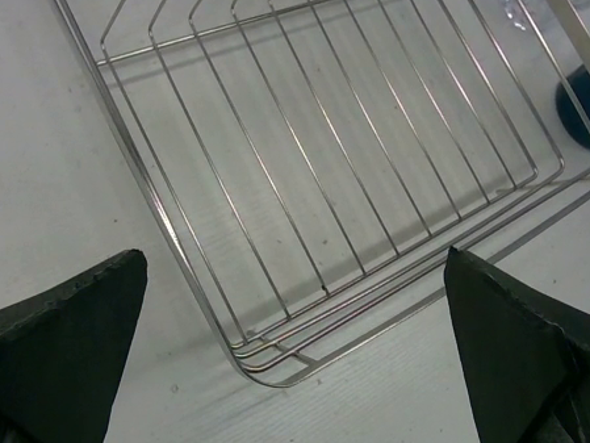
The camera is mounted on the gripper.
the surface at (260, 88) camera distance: 0.37 meters
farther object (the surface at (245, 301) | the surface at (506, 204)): the surface at (506, 204)
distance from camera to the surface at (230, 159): 0.35 meters
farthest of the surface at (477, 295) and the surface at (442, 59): the surface at (442, 59)
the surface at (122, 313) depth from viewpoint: 0.14 meters
